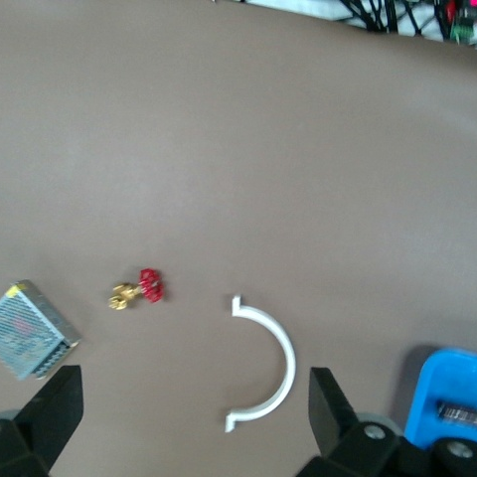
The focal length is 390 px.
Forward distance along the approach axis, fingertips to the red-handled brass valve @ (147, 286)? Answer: Approx. 0.377 m
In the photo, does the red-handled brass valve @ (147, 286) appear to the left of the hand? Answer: Yes
